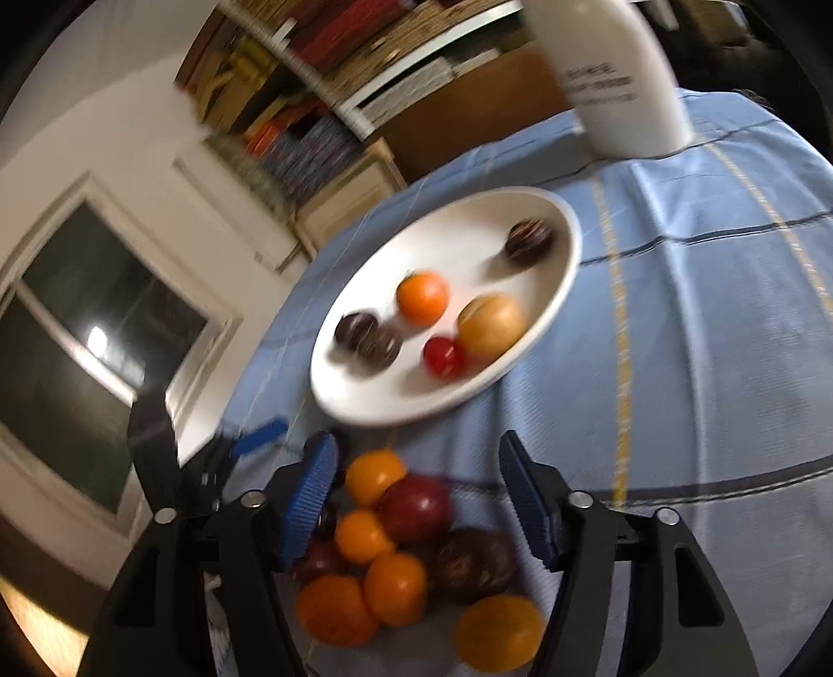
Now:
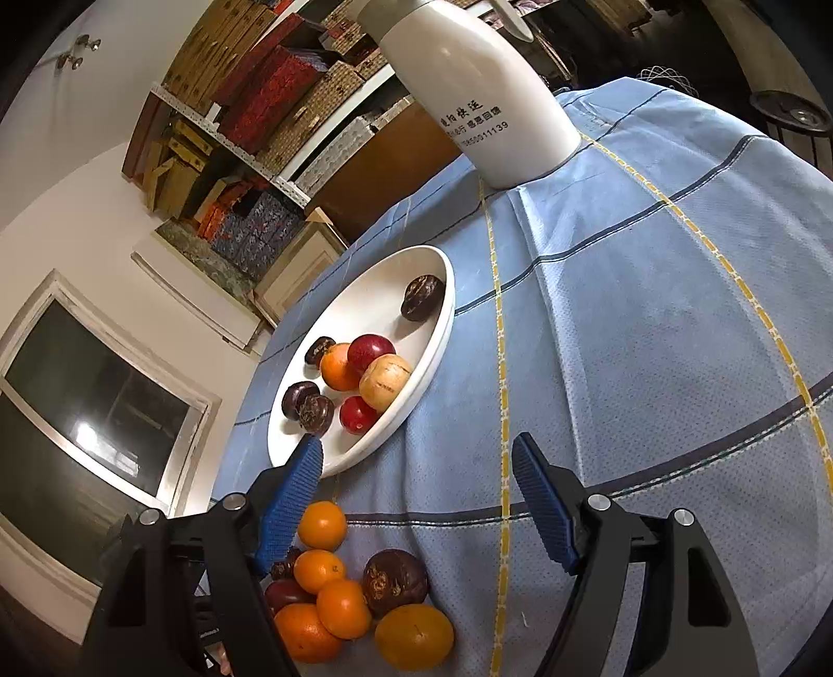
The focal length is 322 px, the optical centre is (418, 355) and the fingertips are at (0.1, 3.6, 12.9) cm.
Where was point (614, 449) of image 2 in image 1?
[734, 449]
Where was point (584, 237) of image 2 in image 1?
[706, 230]
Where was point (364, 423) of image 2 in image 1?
[453, 367]
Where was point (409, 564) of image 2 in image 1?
[500, 548]
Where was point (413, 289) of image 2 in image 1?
[521, 231]
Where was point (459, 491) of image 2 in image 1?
[566, 466]
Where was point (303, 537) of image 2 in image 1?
[353, 493]
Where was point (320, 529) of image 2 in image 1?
[376, 485]
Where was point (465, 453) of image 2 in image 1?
[575, 424]
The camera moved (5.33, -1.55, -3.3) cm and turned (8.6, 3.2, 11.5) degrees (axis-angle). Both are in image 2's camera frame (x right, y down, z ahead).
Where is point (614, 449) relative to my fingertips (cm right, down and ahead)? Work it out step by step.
In image 1: (734, 449)
Lens distortion: too large to triangulate
Depth by eye: about 12.0 cm
Right of the camera: about 8.8 cm
Down from the camera: about 4.2 cm
From the fingertips = (right, down, depth) - fingertips = (8.8, 4.2, 12.0) - (0.1, 3.6, 12.9) = (8.7, 0.6, -0.9) cm
Would closing now pinch that exact spot? no
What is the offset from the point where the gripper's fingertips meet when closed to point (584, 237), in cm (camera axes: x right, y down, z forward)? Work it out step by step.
In image 1: (706, 230)
Lens distortion: too large to triangulate
Depth by eye: about 20.2 cm
Right of the camera: about 12.2 cm
Down from the camera: about -8.7 cm
From the fingertips = (right, down, depth) - fingertips = (12.2, -8.7, 20.2) - (0.1, 3.6, 12.9) = (12.1, -12.3, 7.3) cm
Would closing now pinch that exact spot? no
